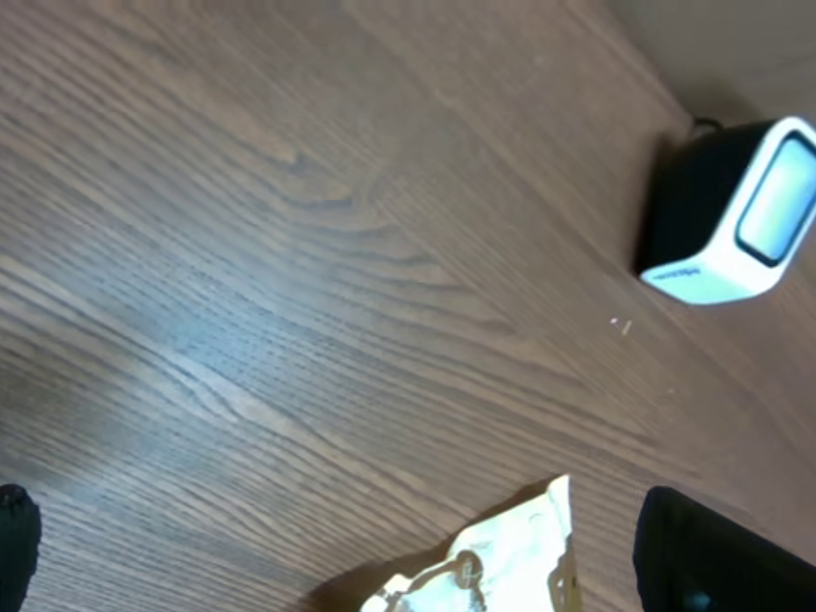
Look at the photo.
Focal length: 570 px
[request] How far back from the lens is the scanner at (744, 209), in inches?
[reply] 15.0 inches
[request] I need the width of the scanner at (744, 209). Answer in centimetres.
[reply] 10.9 centimetres
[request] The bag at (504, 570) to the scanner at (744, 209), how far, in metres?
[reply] 0.289 metres
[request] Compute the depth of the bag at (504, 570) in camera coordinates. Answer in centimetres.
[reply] 35.0 centimetres
